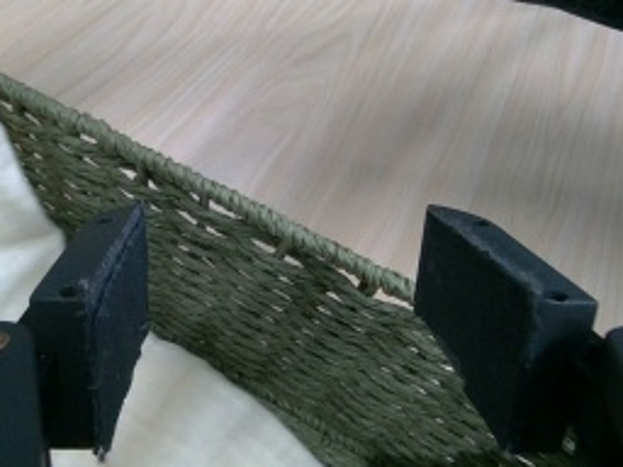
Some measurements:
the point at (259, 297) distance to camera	189mm.
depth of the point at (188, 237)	180mm.
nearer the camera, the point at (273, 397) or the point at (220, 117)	The point at (273, 397).
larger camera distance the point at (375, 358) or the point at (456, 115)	The point at (456, 115).
